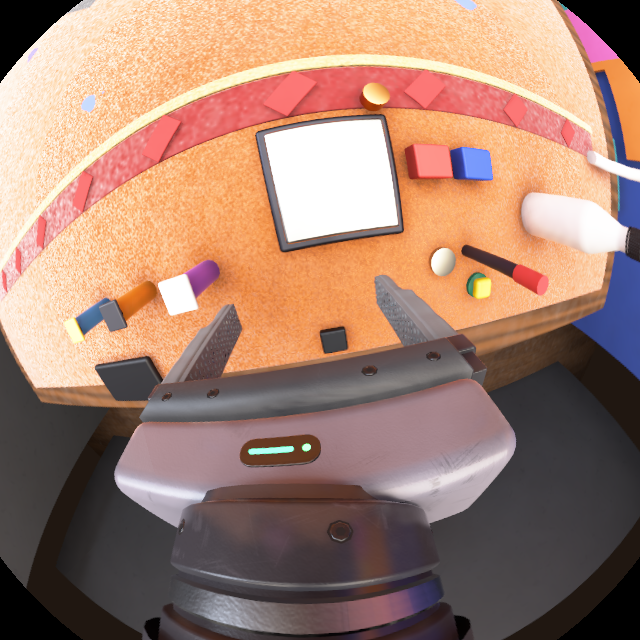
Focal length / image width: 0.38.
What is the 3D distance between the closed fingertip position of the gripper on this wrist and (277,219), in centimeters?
10.7

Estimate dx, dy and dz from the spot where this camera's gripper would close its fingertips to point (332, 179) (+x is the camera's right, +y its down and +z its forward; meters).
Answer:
(0.023, -0.122, 0.018)

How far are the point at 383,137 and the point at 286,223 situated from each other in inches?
5.25

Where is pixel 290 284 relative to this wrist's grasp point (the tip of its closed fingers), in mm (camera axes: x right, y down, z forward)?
(-23, -28, 89)

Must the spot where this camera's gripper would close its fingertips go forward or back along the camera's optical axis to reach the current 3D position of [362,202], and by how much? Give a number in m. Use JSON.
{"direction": "forward", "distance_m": 0.030}

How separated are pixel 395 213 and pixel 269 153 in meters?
0.139

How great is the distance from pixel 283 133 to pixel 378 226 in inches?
5.28

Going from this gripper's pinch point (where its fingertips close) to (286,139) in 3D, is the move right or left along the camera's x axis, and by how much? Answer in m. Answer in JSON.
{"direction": "left", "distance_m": 0.020}

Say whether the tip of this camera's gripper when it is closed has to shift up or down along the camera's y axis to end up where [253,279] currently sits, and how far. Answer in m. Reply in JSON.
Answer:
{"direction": "up", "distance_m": 0.034}

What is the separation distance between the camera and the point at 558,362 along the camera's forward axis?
1406 mm

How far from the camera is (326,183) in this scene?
0.672 ft

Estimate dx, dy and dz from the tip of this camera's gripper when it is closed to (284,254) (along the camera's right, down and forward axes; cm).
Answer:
(-2.8, -6.0, 7.3)

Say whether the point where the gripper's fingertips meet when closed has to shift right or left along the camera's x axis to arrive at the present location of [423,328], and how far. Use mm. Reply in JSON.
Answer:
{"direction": "right", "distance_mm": 58}

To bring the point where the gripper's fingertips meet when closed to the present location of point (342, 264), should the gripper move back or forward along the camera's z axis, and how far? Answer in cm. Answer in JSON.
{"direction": "forward", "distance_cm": 8.1}

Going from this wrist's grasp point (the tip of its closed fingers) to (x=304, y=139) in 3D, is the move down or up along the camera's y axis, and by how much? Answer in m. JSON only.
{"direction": "up", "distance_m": 0.159}

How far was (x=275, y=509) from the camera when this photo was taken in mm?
29

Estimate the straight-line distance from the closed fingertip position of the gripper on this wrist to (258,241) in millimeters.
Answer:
113

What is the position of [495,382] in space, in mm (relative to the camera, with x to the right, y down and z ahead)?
(1315, 468, 1423)

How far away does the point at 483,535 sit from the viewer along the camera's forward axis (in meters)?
0.641

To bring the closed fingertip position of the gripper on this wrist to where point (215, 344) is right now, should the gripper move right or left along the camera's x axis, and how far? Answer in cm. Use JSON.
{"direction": "left", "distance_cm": 5.3}
